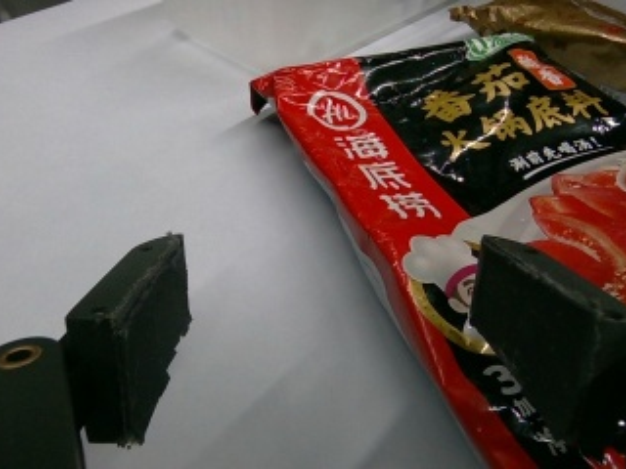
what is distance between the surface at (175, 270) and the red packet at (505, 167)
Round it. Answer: Approx. 0.13 metres
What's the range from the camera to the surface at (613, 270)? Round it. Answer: Approx. 0.12 metres
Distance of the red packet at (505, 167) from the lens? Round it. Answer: Approx. 0.17 metres
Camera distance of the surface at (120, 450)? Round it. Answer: Approx. 0.12 metres
